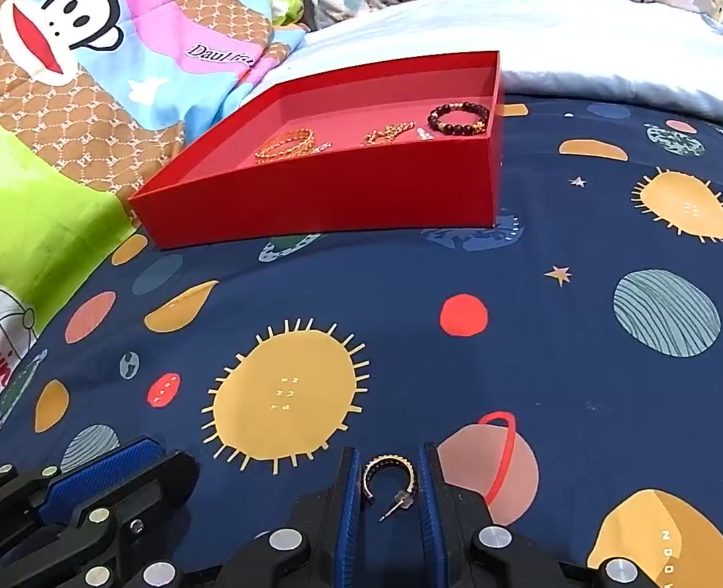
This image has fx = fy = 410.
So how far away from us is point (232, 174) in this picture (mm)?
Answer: The depth is 220 mm.
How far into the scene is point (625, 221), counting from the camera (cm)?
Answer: The camera is 18.2 cm from point (625, 221).
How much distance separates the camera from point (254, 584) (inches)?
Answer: 2.3 in, roughly.
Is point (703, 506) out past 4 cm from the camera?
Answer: Yes.
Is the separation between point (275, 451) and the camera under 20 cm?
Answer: Yes.
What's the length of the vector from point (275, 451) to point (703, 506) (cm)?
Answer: 14.8 cm or so.
